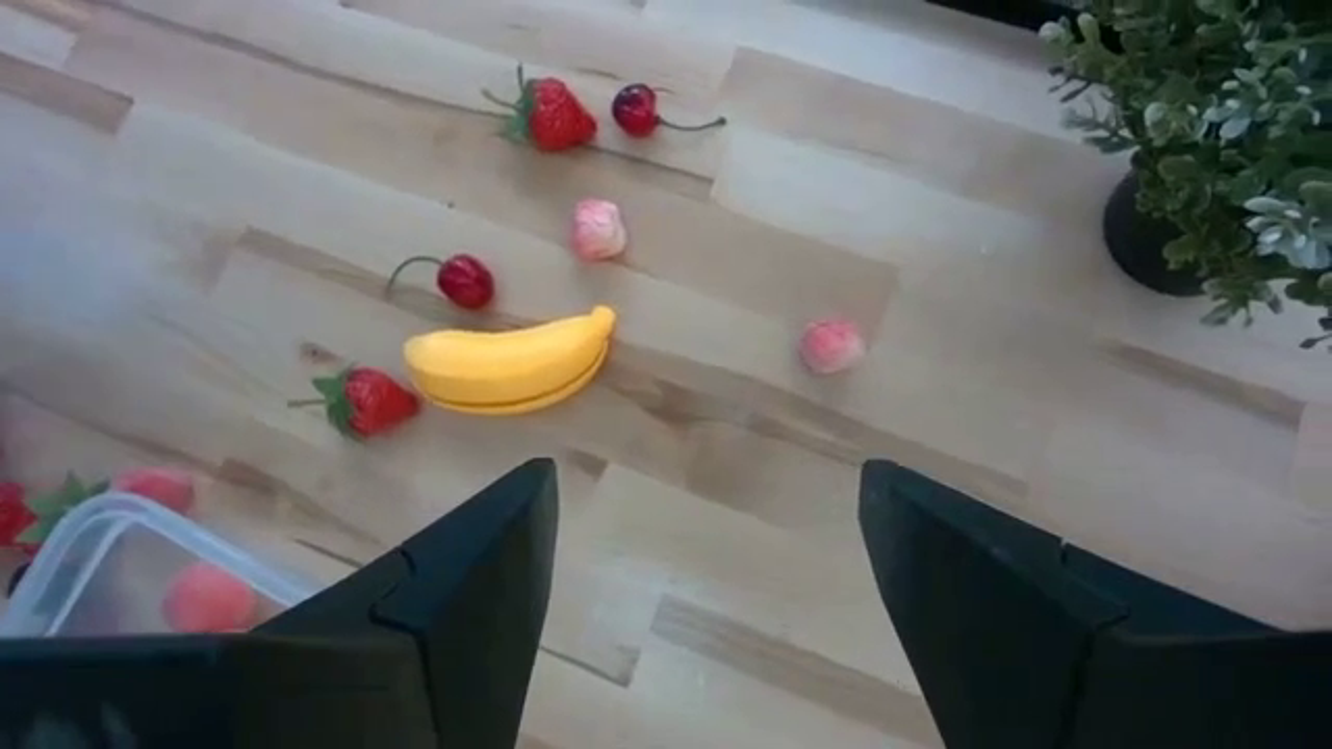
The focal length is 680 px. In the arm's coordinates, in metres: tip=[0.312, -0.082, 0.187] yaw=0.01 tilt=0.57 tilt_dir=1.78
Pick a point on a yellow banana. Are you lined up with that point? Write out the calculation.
Yellow banana: pixel (510, 358)
Going straight down, the gripper lands at: (740, 501)
Error right in the image ≈ -0.096 m
Error up in the image ≈ 0.060 m
Image right, in the arm's axes = (cos(yaw), sin(yaw)) = (cos(0.01), sin(0.01)) = (1.000, 0.010)
Image up, in the arm's axes = (-sin(yaw), cos(yaw)) = (-0.010, 1.000)
Move = error right × image right + error up × image up = -0.096 × (1.000, 0.010) + 0.060 × (-0.010, 1.000) = (-0.097, 0.059) m
Target = tip + move = (0.312, -0.082) + (-0.097, 0.059) = (0.215, -0.023) m
Distance to move = √((-0.097)² + 0.059²) = 0.114 m
Lined up (within 0.02 m)? 0.114 ≥ 0.02, so no
